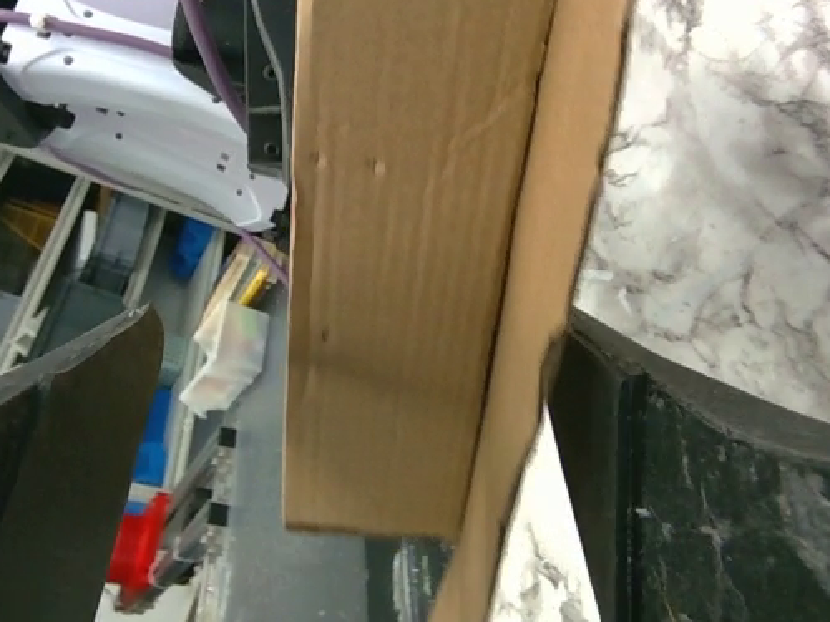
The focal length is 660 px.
### How far forward along the tool axis does the plain brown cardboard paper box at (444, 27) sit relative to the gripper's fingertips? I need it in cm. Number only.
2.5

### quick check: the plain brown cardboard paper box at (444, 27) left or right of the tool tip
right

